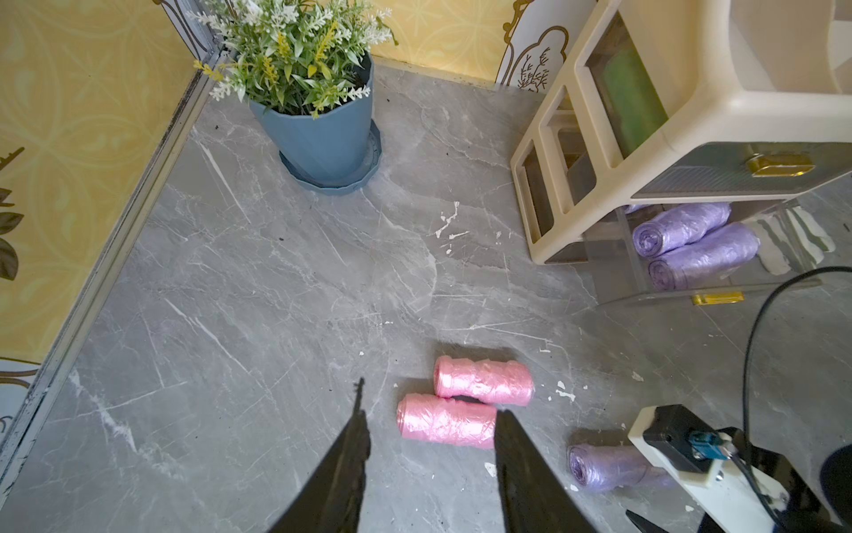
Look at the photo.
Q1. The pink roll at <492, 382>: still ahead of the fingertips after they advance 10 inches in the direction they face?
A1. No

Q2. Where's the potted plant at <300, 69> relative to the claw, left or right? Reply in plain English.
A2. To reach the potted plant at <300, 69>, the hand has to go left.

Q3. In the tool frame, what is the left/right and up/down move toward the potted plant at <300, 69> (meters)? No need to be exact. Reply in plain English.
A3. To line the gripper up with the potted plant at <300, 69> in its own frame, it should move 0.11 meters to the left and 0.11 meters up.

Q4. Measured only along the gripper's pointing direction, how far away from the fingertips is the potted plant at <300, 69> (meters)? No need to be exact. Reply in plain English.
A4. Moving straight along its axis, the tool tip reaches the level of the potted plant at <300, 69> after 0.23 meters.

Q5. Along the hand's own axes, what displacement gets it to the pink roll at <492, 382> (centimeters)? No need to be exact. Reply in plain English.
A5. The hand-frame displacement from the fingertips to the pink roll at <492, 382> is 7 centimeters to the right, 16 centimeters down and 16 centimeters forward.

